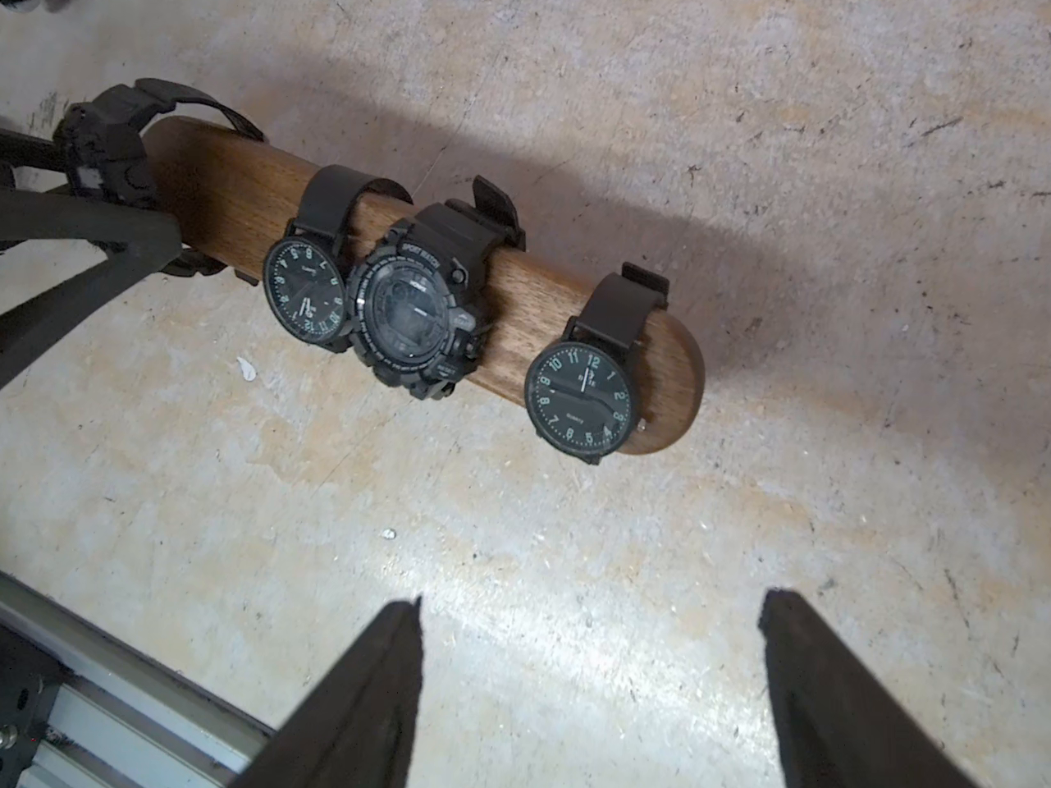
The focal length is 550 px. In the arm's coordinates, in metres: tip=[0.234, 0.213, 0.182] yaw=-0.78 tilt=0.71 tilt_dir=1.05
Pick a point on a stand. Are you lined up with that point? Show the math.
Stand: at (532, 312)
Going straight down, the gripper lands at: (665, 529)
Error right in the picture ≈ -0.039 m
Error up in the picture ≈ 0.077 m
Picture right, in the arm's axes = (cos(yaw), sin(yaw)) = (cos(-0.78), sin(-0.78)) = (0.711, -0.703)
Picture up, in the arm's axes = (-sin(yaw), cos(yaw)) = (0.703, 0.711)
Move = error right * picture right + error up * picture up = -0.039 * (0.711, -0.703) + 0.077 * (0.703, 0.711) = (0.026, 0.082) m
Goal = tip + move = (0.234, 0.213) + (0.026, 0.082) = (0.260, 0.295) m
Length of the move = sqrt(0.026^2 + 0.082^2) = 0.086 m
Lined up (within 0.02 m)? 0.086 >= 0.02, so no
